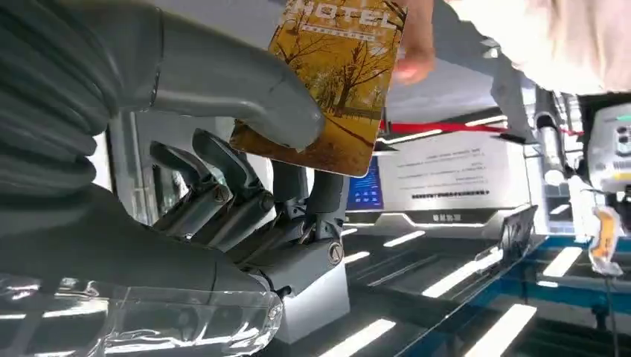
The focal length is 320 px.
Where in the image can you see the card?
[335,82]

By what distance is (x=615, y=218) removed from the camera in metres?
1.30

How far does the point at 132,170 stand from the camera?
2.88 meters

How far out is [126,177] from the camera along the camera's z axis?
2.85 m
